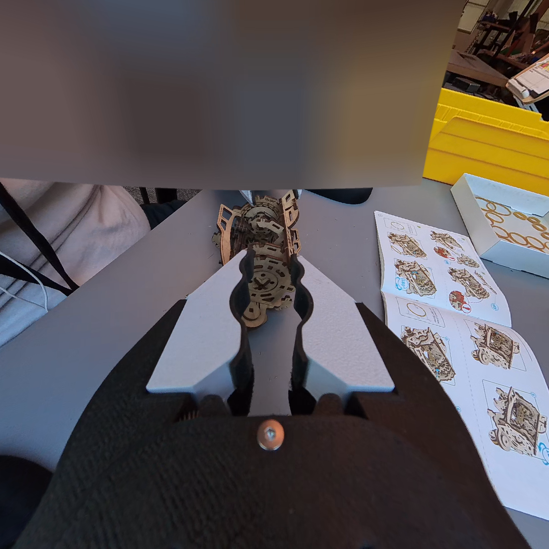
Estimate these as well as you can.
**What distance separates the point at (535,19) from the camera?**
327.8 centimeters.

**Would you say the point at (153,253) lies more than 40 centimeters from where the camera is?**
No.

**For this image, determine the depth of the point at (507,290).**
28.2 centimeters.

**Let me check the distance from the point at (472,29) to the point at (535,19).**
226.4 centimeters.

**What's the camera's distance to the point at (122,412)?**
5.8 centimeters.

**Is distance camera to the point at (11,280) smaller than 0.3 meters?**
Yes.

